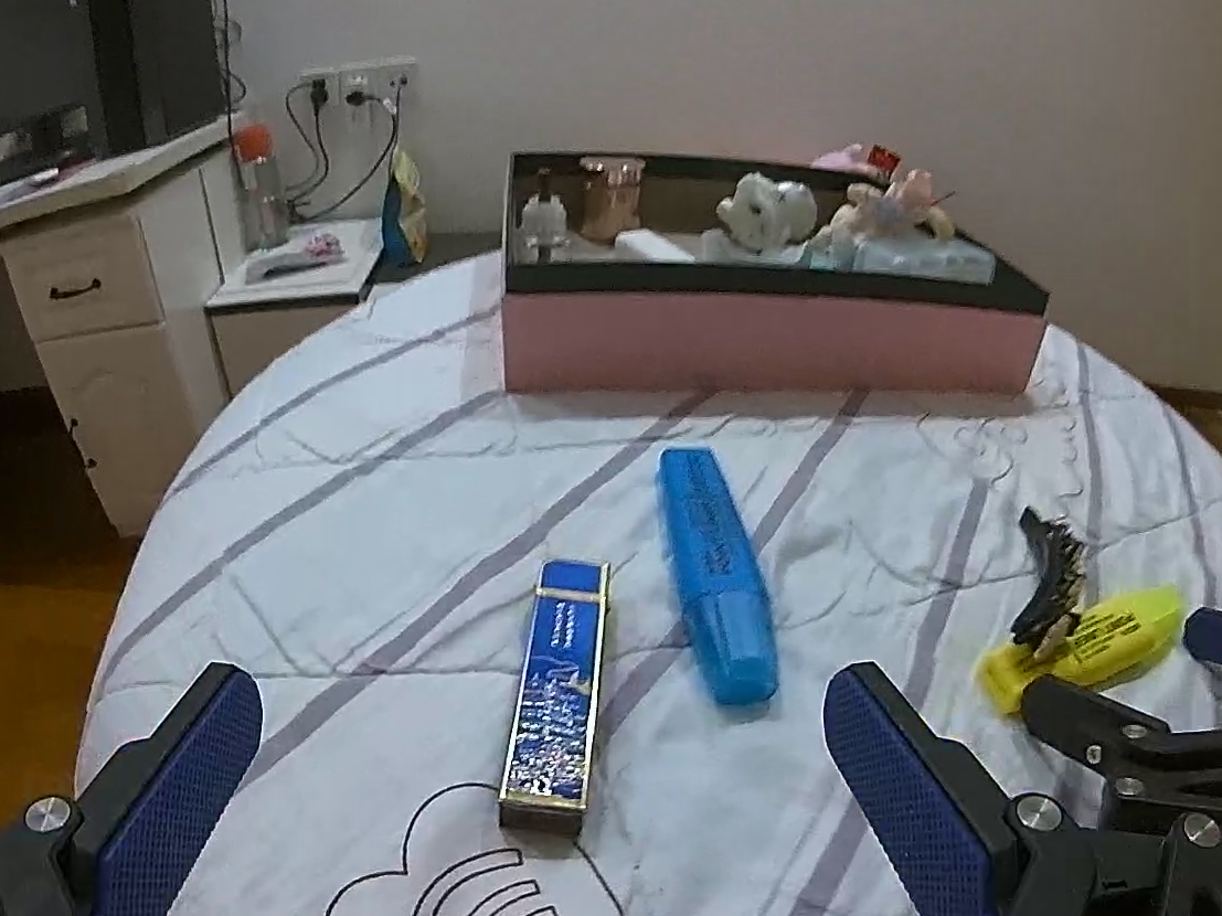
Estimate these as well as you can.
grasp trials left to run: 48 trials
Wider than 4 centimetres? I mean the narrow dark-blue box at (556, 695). No.
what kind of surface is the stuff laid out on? It's on a rounded surface covered with a white cloth that has greyish-purple stripes and line drawings.
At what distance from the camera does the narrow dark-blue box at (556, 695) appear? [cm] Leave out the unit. 16
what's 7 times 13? 7 times 13 is 91.
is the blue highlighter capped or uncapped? The blue highlighter is capped.
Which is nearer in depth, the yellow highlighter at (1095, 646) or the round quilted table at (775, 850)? round quilted table
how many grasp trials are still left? There are 48 trials left to run.
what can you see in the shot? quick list A pink and black box of small items, a blue highlighter, a yellow highlighter, a dark hair clip, a slim blue box with gold edges, a white cabinet and some plugged-in cables.
